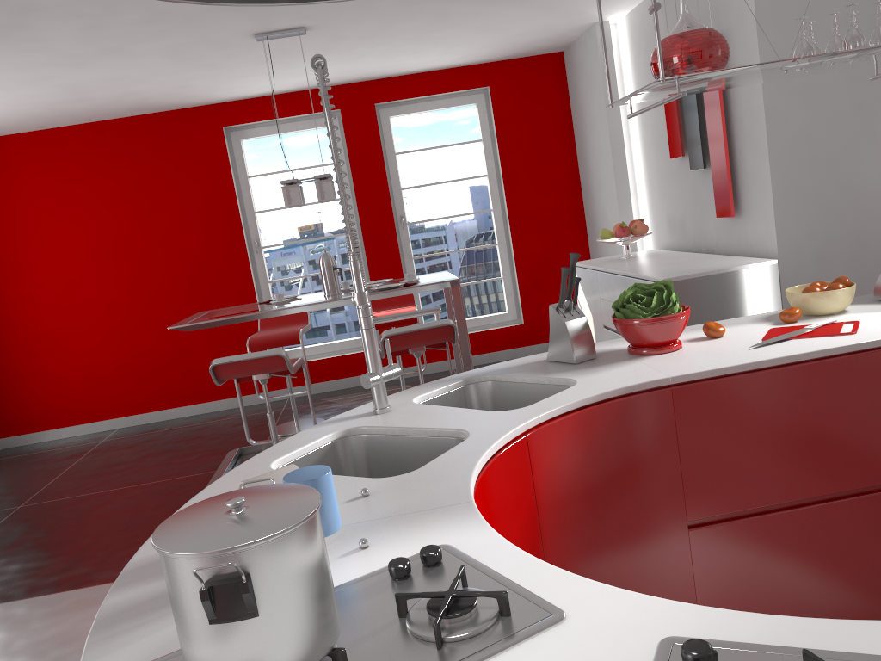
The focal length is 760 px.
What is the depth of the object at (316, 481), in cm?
124.6
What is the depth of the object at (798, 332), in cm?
217.6
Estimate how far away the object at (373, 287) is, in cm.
479.0
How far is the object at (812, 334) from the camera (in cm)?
219.8
